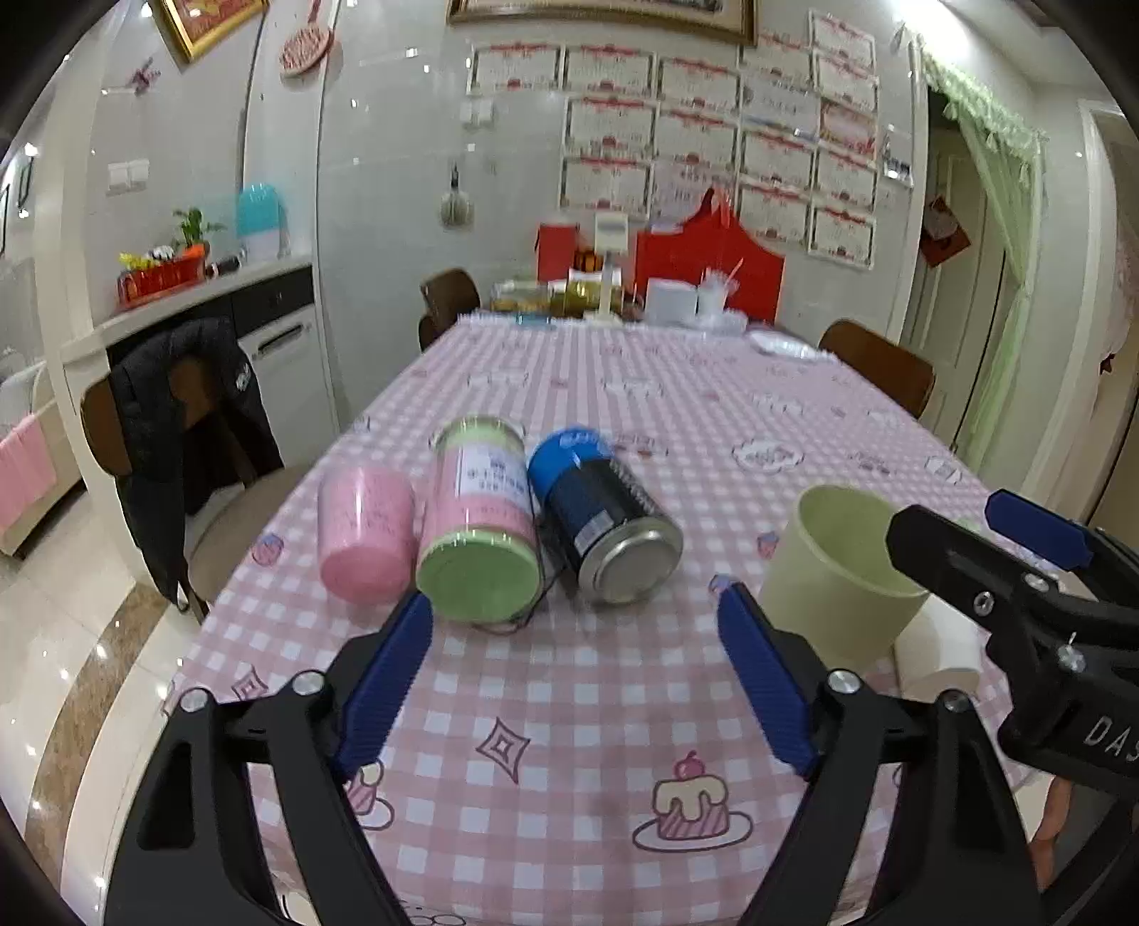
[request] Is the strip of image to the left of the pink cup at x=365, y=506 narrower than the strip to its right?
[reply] yes
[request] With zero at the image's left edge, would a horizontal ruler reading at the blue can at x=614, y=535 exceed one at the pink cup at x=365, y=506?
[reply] yes
